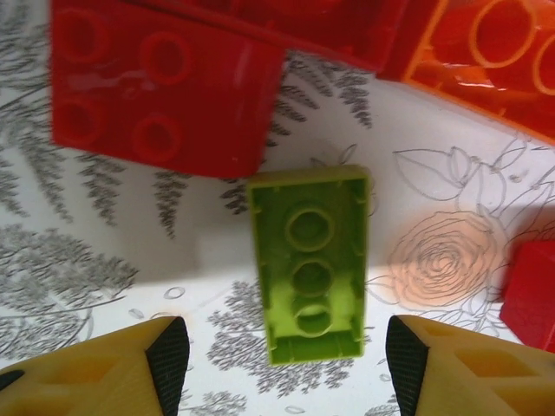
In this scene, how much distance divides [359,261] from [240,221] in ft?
0.123

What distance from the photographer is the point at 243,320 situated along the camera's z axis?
0.120 meters

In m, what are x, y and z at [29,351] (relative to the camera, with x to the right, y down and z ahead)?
(-0.090, 0.051, 0.120)

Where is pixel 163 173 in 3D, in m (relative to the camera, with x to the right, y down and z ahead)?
(-0.034, -0.010, 0.097)

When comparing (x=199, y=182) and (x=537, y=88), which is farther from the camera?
(x=199, y=182)

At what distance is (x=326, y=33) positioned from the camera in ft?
0.219

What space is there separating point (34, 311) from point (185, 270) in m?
0.055

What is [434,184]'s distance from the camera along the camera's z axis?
0.337 feet

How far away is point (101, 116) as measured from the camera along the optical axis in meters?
0.070

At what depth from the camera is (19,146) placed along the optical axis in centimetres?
9.2

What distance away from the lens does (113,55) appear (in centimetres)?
6.5

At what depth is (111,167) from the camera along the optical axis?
9.5cm

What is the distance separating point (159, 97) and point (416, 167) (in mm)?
73

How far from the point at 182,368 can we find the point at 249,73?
0.077 meters

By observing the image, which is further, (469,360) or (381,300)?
(381,300)

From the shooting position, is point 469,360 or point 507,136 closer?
point 469,360

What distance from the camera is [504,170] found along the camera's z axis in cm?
10.2
